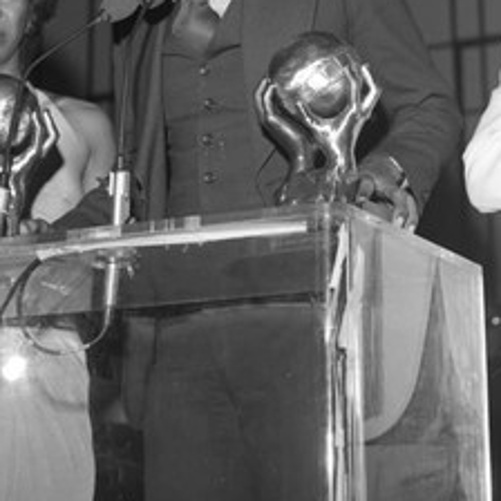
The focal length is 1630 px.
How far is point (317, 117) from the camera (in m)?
2.47
